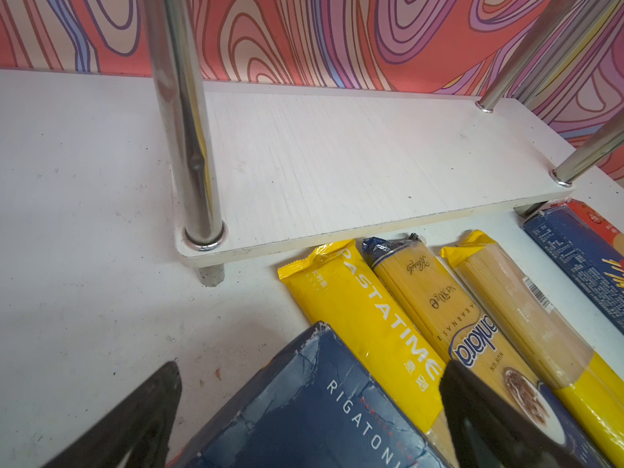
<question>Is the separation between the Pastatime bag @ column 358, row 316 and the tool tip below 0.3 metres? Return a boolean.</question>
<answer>True</answer>
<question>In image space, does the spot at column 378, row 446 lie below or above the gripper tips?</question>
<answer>Below</answer>
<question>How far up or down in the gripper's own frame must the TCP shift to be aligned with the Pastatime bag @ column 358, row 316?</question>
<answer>0.075 metres down</answer>
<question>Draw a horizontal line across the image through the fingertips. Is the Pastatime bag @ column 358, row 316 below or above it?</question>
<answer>Above</answer>
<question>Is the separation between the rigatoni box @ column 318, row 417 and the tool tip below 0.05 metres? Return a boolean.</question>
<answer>False</answer>
